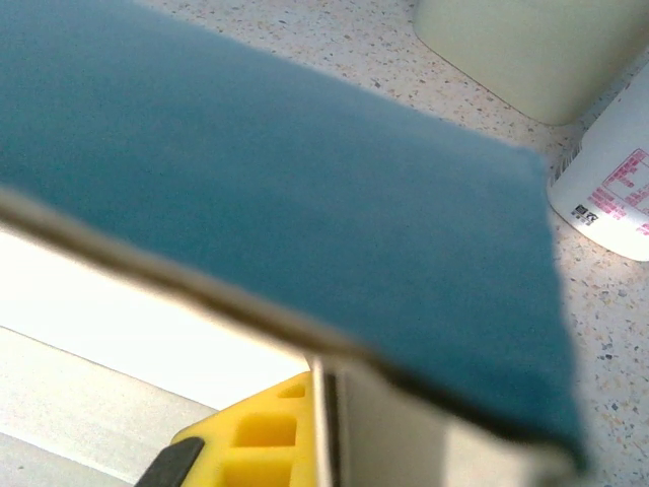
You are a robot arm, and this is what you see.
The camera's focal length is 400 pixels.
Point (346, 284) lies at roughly 16 cm from the camera.
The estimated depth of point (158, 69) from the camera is 20 cm.
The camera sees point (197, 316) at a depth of 15 cm.
